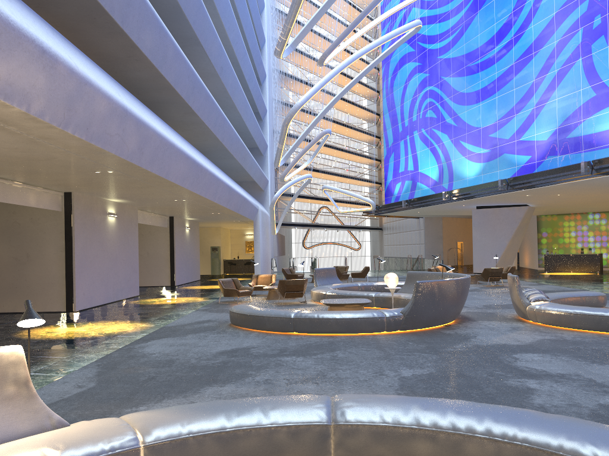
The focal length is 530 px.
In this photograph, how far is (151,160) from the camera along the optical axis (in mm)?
11534

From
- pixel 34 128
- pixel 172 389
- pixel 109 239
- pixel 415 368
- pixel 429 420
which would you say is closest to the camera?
pixel 429 420

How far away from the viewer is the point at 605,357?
7525 millimetres

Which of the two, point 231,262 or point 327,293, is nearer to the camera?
point 327,293

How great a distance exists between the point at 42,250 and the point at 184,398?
11.2 m

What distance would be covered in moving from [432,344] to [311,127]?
20525 millimetres

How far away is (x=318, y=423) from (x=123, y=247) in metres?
16.4

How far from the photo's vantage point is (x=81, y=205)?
15.6 metres

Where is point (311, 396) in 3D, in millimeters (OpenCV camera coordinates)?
(60, 1229, 4284)

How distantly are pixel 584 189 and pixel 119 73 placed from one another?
20.3m

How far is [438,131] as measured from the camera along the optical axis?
32.9 m

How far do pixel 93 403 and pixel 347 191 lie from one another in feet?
109

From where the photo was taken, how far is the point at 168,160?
12.6 meters

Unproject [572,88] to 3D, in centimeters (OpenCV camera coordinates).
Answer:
(1138, -669, 2238)

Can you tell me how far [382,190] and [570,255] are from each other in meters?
29.9

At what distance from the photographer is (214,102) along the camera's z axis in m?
17.8

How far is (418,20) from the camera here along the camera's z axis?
25098 mm

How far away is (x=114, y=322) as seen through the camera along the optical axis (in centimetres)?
1254

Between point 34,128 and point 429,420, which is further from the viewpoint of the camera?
point 34,128

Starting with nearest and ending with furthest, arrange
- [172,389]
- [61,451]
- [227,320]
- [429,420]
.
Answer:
[61,451], [429,420], [172,389], [227,320]

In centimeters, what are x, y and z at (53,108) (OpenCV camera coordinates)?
(-345, -189, 725)

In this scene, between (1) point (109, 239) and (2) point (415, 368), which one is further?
(1) point (109, 239)

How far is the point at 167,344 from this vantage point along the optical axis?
9306 millimetres
